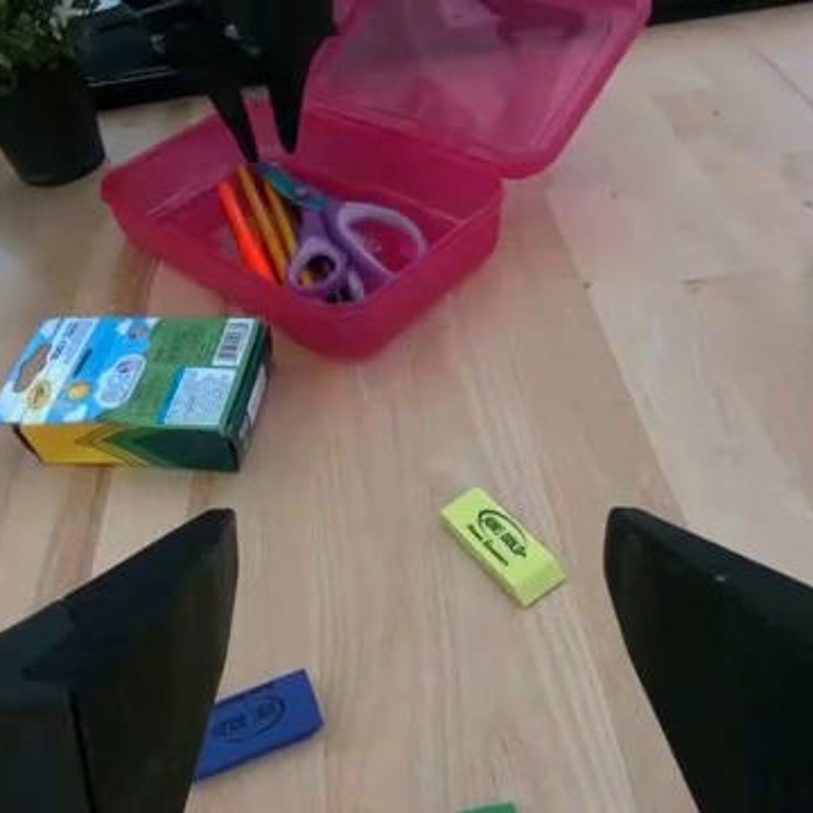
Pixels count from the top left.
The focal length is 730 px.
Is the blue eraser at (263, 719) more or less of a hazard to an arm working on the left side of the view than to one on the right?
More
If this photo were flipped left to right, would the yellow eraser at (509, 552) appear to the left or right of the blue eraser at (263, 719)?
Left
